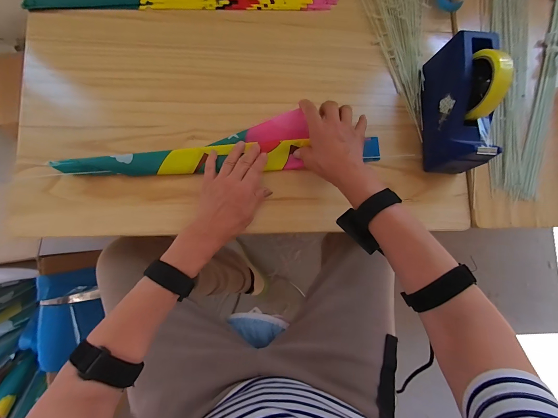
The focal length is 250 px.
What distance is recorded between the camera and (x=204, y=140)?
1.450ft

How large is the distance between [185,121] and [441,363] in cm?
48.8

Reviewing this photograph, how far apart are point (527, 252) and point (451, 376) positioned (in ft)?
4.00

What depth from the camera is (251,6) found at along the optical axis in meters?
0.46

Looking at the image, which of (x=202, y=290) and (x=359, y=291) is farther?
(x=202, y=290)

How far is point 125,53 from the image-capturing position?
430mm

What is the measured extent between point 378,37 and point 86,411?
0.68m

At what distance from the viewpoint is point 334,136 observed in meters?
0.37

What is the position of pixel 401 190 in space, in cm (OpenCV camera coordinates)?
(22.0, -3.3, 45.4)

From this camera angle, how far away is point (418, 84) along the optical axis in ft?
1.51

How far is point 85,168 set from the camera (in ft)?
1.33

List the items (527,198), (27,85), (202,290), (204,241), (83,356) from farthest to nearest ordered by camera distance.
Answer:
(202,290) → (527,198) → (27,85) → (204,241) → (83,356)

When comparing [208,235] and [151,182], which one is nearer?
[208,235]

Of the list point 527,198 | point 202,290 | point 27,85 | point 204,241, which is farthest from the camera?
point 202,290

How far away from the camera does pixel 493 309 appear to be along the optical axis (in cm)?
23.9

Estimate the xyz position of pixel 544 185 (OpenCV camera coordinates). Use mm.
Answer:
(487, -43, 463)

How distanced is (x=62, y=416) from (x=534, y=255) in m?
1.51

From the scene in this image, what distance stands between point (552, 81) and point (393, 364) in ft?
2.01

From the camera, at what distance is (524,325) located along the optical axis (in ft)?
3.62

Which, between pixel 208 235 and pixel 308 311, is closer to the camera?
pixel 208 235

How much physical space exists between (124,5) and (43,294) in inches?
23.61

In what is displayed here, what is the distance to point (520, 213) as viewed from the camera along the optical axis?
457mm

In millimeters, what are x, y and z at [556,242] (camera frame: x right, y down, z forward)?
(1122, 136, 1021)
